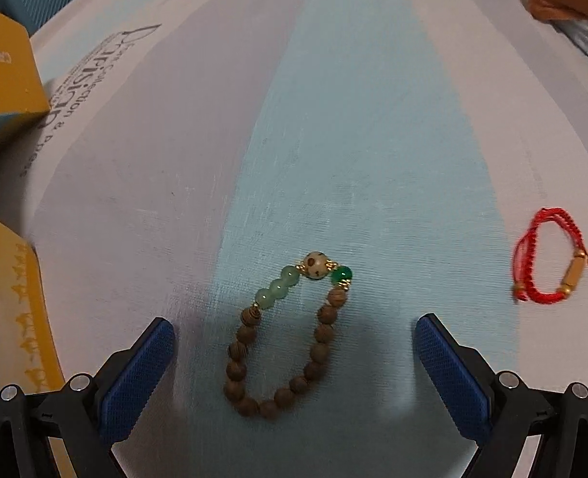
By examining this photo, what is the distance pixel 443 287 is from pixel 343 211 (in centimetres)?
6.0

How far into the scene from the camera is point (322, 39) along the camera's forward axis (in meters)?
0.224

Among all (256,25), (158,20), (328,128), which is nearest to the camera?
(328,128)

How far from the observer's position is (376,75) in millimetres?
196

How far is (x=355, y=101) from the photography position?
18.0 cm

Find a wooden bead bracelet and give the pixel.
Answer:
[290,342]

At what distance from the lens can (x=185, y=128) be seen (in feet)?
0.574

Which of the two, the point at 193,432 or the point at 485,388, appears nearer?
the point at 485,388

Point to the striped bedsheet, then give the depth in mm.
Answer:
(345,115), 174 mm

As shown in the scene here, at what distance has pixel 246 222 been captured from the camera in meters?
0.141

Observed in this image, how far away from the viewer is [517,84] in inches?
8.10

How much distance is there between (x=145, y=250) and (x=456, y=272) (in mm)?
152

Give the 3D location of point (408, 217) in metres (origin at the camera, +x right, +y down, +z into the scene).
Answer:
(0.057, -0.011, 0.139)

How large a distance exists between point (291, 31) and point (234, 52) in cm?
6.3

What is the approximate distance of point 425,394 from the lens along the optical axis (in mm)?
104

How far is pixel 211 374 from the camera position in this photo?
0.111m

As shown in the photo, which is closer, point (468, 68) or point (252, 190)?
point (252, 190)

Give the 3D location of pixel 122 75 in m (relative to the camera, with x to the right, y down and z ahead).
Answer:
(-0.167, -0.160, 0.222)

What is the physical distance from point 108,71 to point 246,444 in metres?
0.344

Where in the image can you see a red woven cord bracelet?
(547, 270)
